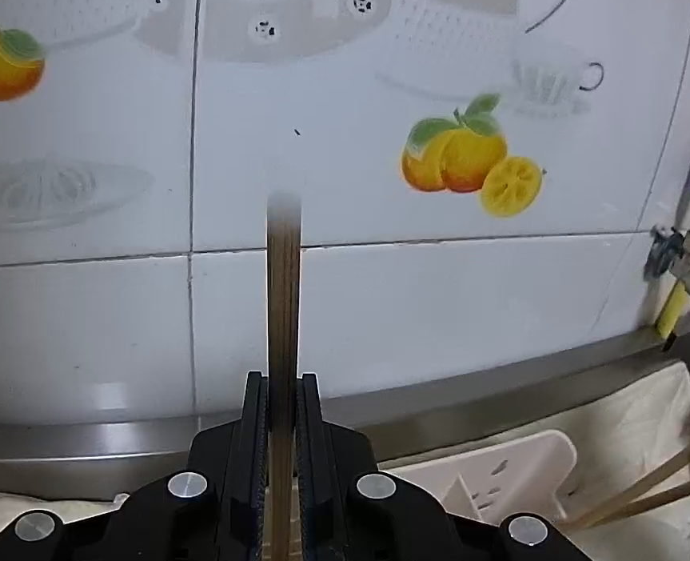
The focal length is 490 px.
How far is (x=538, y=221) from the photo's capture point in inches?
11.51

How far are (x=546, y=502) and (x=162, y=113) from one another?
29.6 centimetres

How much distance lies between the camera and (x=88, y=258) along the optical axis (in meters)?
0.200

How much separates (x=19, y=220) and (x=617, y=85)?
0.336 m

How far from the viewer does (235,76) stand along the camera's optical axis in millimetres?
182

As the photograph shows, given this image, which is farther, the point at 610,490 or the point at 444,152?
the point at 610,490

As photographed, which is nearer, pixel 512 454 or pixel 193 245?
pixel 193 245

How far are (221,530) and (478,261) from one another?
24.6 centimetres

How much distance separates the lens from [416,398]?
32.1 cm

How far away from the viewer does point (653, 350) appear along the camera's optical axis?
42.6cm

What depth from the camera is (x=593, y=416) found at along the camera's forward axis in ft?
1.347

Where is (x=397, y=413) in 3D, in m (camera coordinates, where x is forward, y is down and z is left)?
(0.309, 0.085, -0.035)

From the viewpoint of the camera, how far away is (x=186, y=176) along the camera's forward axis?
7.79 inches

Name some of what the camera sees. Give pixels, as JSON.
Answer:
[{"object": "brown chopstick", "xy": [282, 308]}]

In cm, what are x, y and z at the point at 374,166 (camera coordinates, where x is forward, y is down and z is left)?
(22.9, -5.4, -1.5)

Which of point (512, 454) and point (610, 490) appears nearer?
point (512, 454)

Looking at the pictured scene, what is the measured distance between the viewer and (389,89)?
0.210m

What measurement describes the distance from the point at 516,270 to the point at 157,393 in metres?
0.233
